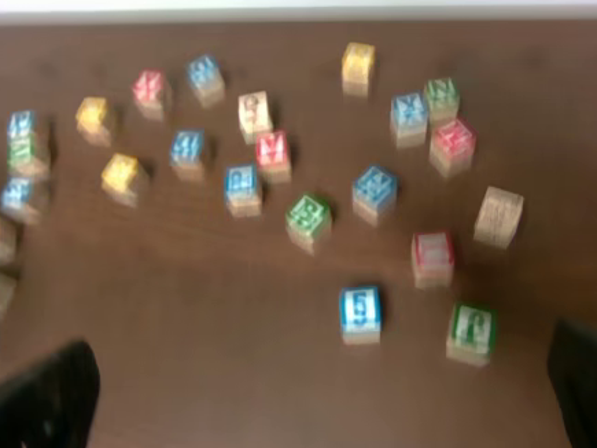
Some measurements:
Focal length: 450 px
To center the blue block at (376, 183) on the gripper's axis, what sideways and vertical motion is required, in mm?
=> 58 millimeters to the right, then 79 millimeters down
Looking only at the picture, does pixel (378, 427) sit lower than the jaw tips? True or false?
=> true
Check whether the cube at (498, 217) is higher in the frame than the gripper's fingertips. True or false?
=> true
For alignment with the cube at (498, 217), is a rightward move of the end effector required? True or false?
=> true
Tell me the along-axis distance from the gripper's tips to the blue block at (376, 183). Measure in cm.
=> 29.9 centimeters
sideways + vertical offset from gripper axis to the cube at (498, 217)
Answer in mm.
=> 155 millimeters to the right, then 93 millimeters down
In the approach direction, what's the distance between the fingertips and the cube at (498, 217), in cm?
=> 25.8 centimeters
